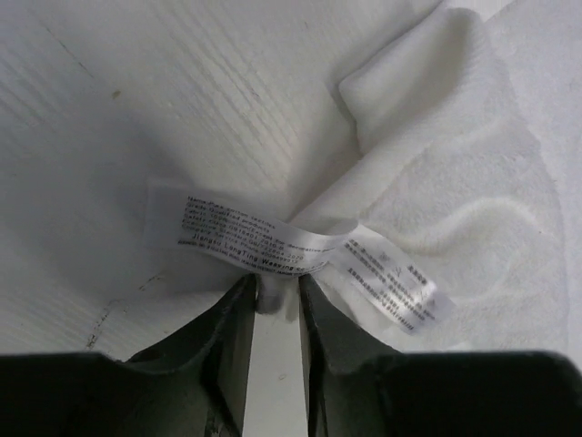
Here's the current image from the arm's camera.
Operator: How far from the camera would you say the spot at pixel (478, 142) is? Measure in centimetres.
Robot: 15 centimetres.
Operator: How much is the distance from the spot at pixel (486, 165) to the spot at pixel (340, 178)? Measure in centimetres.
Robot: The distance is about 7 centimetres.
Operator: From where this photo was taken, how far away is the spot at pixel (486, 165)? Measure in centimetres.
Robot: Roughly 16 centimetres from the viewpoint.
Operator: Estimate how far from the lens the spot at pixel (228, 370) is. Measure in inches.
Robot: About 3 inches.
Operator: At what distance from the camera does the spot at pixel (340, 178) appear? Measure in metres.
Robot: 0.14 metres from the camera.
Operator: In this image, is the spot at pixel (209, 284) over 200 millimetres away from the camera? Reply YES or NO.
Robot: NO
